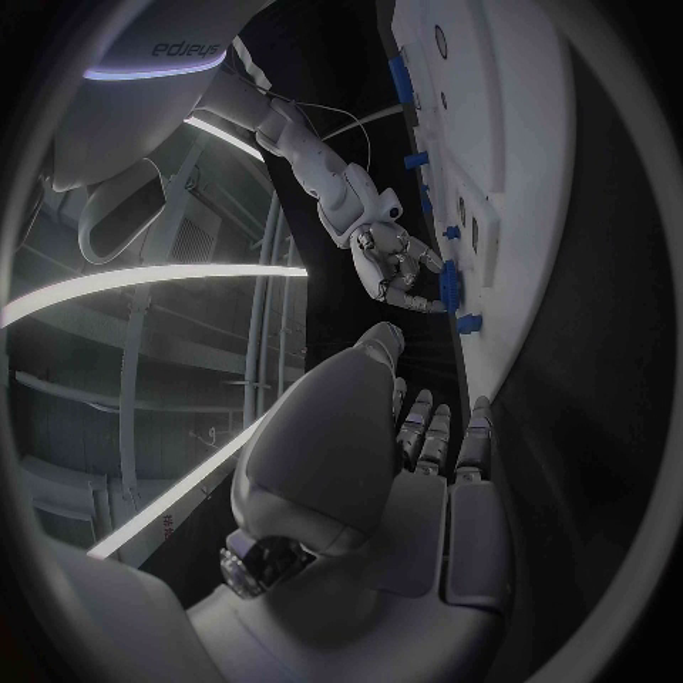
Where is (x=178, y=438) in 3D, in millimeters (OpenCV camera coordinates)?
(-1871, 869, 1621)

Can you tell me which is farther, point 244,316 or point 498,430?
point 244,316

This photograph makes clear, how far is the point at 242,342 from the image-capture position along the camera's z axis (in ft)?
7.72

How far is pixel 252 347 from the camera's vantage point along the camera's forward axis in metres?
2.10

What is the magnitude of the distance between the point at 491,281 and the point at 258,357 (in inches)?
93.91

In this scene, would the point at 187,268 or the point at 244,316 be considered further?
the point at 244,316

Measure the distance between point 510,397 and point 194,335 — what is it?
2.48 metres

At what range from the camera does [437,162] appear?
0.17 metres

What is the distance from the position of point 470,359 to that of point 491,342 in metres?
0.08

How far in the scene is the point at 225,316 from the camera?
2163 millimetres

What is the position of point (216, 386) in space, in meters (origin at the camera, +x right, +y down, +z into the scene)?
(-1.507, 0.413, 1.995)

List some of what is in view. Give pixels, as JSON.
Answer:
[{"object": "board", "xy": [527, 158]}]

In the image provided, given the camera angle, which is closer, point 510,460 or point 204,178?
point 510,460

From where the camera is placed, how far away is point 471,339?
17.8 cm

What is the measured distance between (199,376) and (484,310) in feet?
8.03

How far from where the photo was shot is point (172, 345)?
1.46 meters

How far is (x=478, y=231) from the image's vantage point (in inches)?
3.82

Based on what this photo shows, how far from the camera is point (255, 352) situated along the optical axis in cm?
212.9
